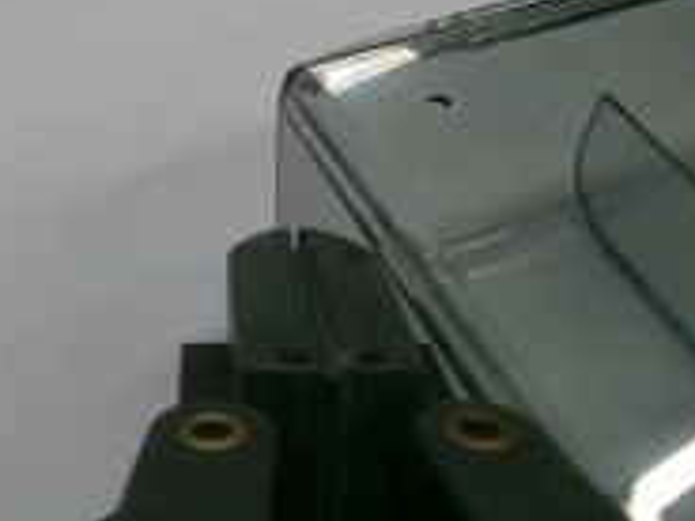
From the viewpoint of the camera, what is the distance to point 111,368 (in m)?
0.134

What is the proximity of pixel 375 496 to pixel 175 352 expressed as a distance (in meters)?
0.065

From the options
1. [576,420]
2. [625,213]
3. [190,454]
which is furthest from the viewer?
[625,213]

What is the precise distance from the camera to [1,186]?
6.13 inches

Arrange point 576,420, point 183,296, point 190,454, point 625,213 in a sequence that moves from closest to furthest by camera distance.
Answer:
point 190,454
point 576,420
point 183,296
point 625,213

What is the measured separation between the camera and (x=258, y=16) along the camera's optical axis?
198mm

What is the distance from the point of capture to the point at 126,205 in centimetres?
15.6

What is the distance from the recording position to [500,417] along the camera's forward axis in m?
0.076

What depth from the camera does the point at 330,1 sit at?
0.672 feet

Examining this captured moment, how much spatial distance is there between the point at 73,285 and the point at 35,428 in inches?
1.14

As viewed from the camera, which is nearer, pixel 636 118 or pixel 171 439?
pixel 171 439

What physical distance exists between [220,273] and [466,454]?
0.086 metres

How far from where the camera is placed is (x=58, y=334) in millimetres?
136

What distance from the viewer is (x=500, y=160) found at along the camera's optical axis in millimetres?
167

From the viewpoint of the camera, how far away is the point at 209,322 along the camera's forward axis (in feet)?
0.465

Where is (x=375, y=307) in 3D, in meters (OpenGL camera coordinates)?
(0.003, -0.005, -0.092)

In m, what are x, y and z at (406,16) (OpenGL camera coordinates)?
(0.013, 0.059, -0.204)

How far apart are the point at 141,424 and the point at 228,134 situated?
0.228 feet

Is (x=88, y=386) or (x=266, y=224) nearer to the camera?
(x=88, y=386)

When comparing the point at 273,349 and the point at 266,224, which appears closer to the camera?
the point at 273,349

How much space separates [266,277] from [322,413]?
2.2cm

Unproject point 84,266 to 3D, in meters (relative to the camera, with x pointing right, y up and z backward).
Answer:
(-0.049, -0.001, -0.146)

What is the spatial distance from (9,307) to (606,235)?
0.357 feet
